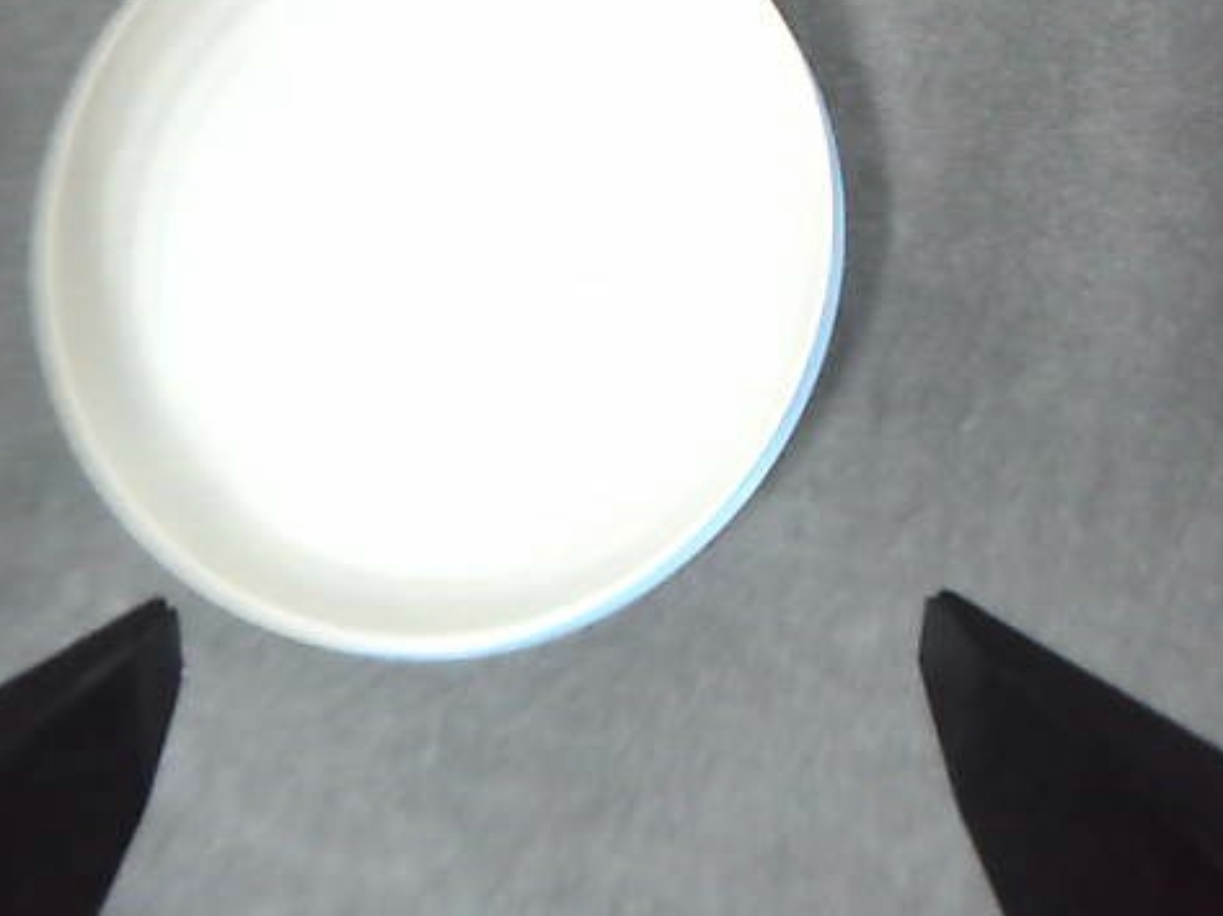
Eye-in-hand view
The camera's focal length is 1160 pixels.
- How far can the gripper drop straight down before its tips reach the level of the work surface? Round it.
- ~7 inches
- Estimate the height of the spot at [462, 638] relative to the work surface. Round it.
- ~1 inch
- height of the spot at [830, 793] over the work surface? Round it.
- ~0 inches
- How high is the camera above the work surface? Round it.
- ~12 inches
